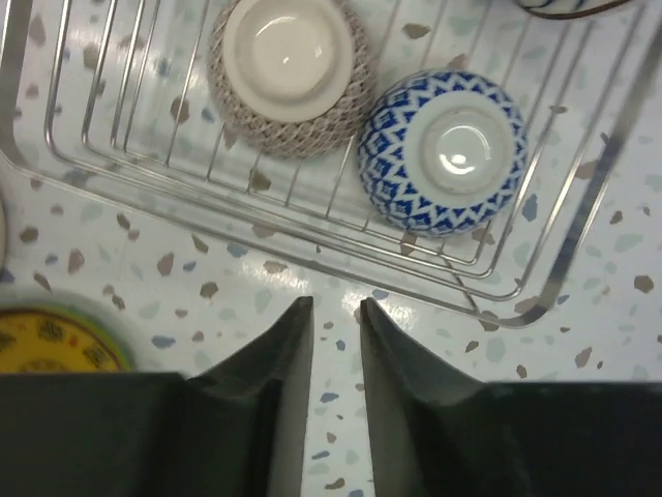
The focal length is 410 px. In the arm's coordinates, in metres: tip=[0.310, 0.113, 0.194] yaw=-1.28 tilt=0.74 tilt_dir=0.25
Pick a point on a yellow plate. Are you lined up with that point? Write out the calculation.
Yellow plate: pixel (42, 341)
Going straight down, the gripper lands at: (328, 245)
Offset right in the image: about -0.228 m
Offset up in the image: about -0.075 m
Image right, in the arm's axes = (cos(yaw), sin(yaw)) = (cos(-1.28), sin(-1.28)) = (0.287, -0.958)
Image up, in the arm's axes = (-sin(yaw), cos(yaw)) = (0.958, 0.287)
Move = offset right * image right + offset up * image up = -0.228 * (0.287, -0.958) + (-0.075) * (0.958, 0.287) = (-0.137, 0.197) m
Goal = tip + move = (0.310, 0.113) + (-0.137, 0.197) = (0.173, 0.310) m
Length of the move = sqrt((-0.137)^2 + 0.197^2) = 0.240 m
Lined up (within 0.02 m)? 0.240 >= 0.02, so no
